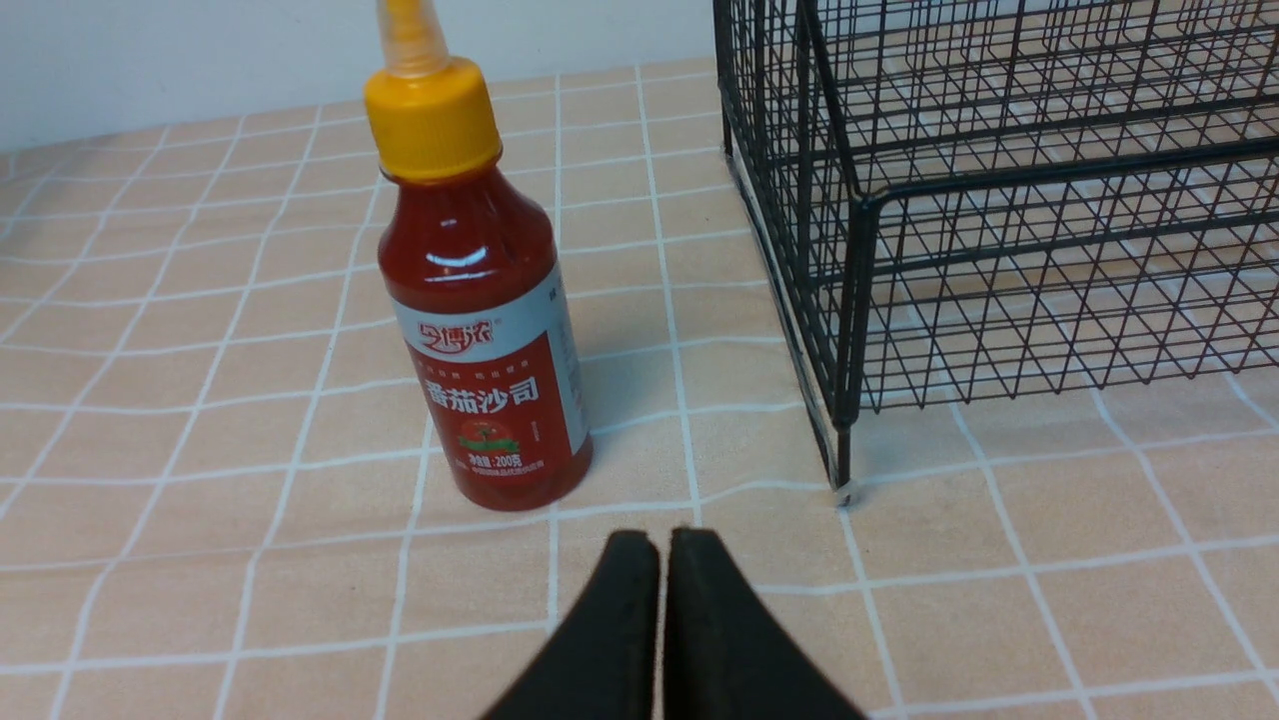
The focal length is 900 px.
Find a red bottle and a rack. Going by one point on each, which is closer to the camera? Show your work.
Red bottle: at (468, 263), depth ≈ 24.5 cm
Rack: at (1085, 136), depth ≈ 45.3 cm
Compare the depths: 24.5 < 45.3
Answer: red bottle
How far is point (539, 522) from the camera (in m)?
0.301
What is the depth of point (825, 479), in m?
0.304
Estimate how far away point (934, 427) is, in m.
0.318
